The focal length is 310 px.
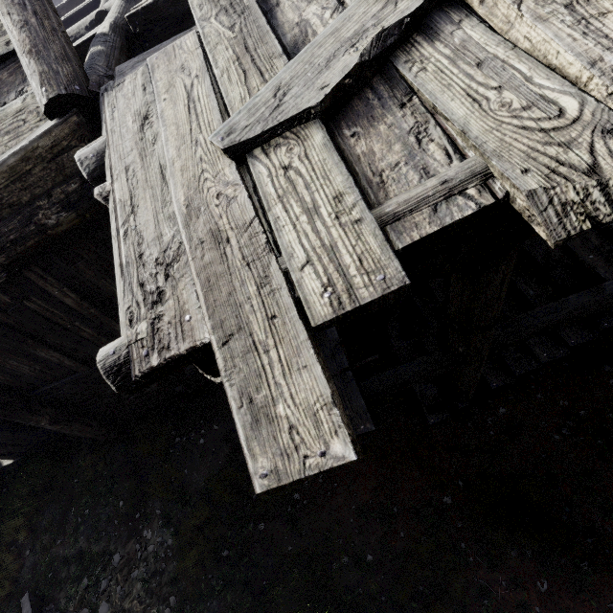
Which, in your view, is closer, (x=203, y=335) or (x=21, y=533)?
(x=203, y=335)

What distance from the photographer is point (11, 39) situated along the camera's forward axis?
2703mm

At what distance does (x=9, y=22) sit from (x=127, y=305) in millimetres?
2950

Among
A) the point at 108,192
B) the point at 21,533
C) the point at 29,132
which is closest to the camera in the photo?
the point at 108,192

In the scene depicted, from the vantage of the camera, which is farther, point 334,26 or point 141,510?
point 141,510

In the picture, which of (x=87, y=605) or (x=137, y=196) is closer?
(x=137, y=196)

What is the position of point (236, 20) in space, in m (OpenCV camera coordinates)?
(-0.52, -2.10, 2.25)

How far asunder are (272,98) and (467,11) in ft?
3.87

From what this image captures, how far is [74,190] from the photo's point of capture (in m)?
3.10

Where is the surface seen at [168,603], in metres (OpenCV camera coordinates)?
(-2.37, 5.10, 5.26)

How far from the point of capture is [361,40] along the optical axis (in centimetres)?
174

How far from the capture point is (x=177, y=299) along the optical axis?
5.65 feet

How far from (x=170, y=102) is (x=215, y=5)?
2.89ft

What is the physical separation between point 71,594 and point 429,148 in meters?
9.14

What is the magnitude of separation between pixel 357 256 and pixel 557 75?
47.6 inches

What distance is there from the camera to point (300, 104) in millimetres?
1728

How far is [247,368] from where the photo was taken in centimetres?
146

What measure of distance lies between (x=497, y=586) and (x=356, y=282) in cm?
532

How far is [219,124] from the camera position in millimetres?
2006

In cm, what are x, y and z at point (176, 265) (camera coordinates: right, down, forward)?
(-76, -24, 180)

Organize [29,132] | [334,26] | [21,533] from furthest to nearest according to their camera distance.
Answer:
[21,533] → [29,132] → [334,26]

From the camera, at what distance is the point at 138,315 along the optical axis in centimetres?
175

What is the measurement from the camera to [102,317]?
454 centimetres
